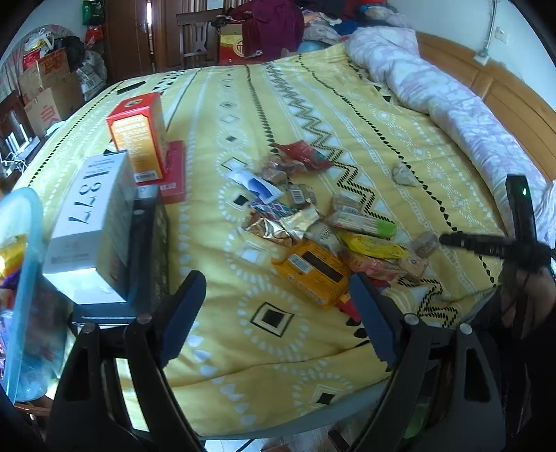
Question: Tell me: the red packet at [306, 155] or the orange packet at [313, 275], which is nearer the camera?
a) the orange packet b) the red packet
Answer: a) the orange packet

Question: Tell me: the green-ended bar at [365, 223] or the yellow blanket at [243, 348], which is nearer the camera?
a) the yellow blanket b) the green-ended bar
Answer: a) the yellow blanket

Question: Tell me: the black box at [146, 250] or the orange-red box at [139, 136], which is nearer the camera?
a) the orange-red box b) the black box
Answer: b) the black box

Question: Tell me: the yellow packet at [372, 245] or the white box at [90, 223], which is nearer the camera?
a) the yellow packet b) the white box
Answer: b) the white box

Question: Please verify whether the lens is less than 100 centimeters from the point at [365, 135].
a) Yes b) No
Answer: a) Yes

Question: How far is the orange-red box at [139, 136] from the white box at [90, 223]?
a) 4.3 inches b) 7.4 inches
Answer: b) 7.4 inches

